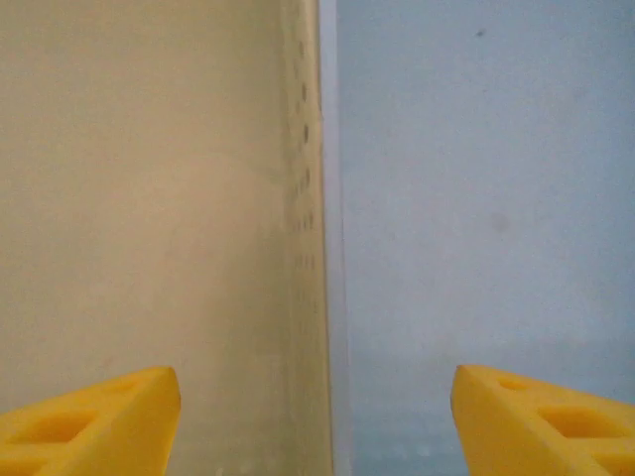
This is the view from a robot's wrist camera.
- Length of the straight line joining the spot at <234, 446> and the spot at <391, 436>? In millimetres, please.
- 80 millimeters
- How much distance separates the camera from the spot at <146, 426>? In millimetres, please.
- 77 millimeters
- How far away does the spot at <234, 446> sit from the point where this was shot? In millimetres, please.
- 193 millimeters
- what depth is the spot at <72, 134> at
In millimetres, please.
- 188 millimeters
- Where along the depth axis is the spot at <607, 124>, counting from the camera? In millimetres, please.
- 213 millimeters
